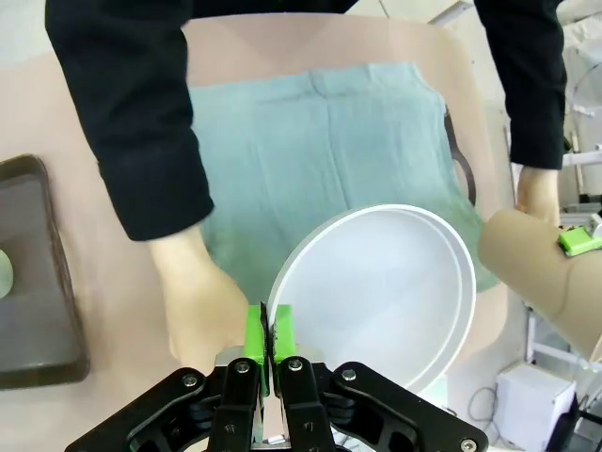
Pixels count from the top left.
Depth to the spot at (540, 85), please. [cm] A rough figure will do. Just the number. 31
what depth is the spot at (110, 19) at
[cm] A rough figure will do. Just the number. 18
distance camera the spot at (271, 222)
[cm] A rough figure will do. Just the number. 41
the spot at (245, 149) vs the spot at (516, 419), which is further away spot at (516, 419)
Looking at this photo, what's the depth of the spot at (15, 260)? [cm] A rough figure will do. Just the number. 33
